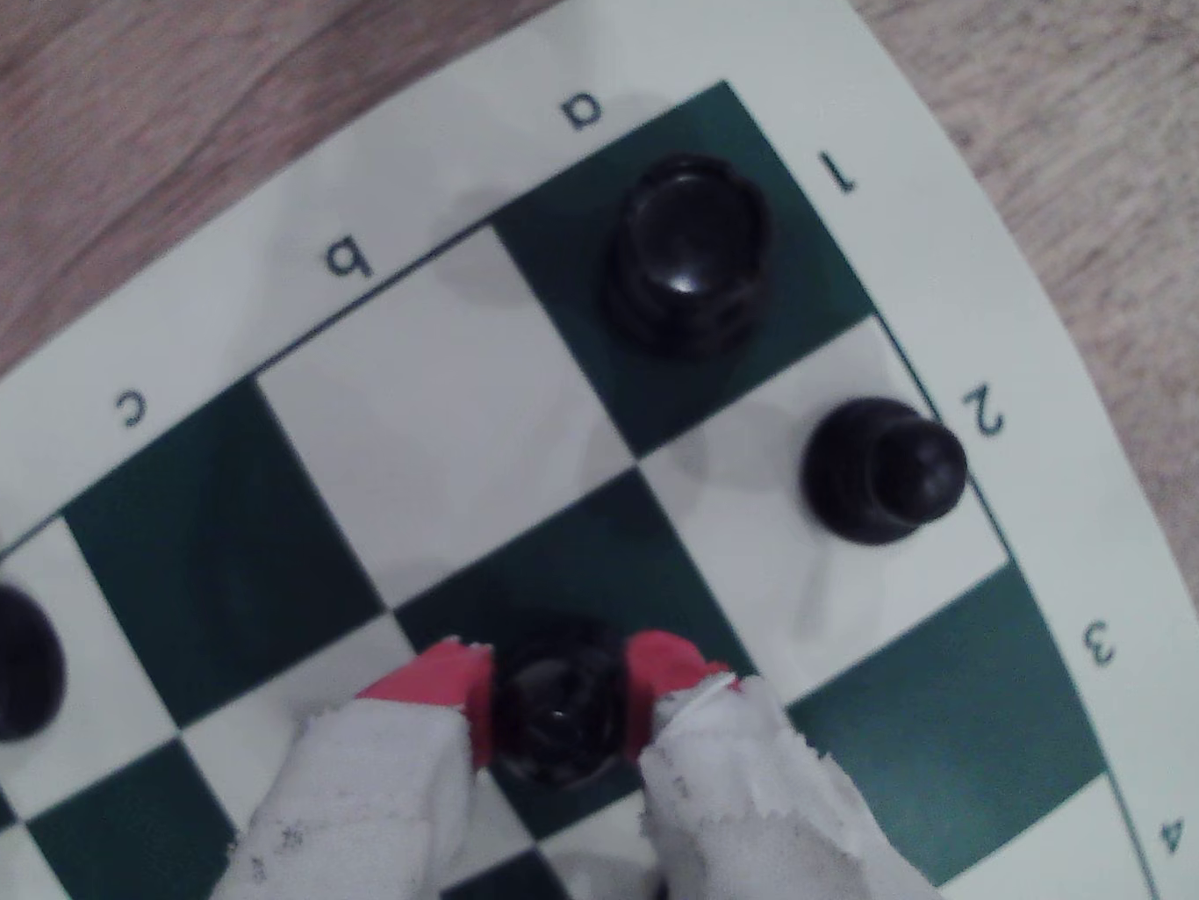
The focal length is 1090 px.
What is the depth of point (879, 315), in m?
0.136
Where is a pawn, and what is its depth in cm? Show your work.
Pixel: (557, 710)
Opposite edges: (492, 704), (625, 704)
Span in the image = 625 - 492 = 133 px
Actual span ≈ 1.5 cm
Depth = focal length × actual span / span in the image = 1090 × 1.5 / 133 = 12.3 cm
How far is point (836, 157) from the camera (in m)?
0.137
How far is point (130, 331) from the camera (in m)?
0.149
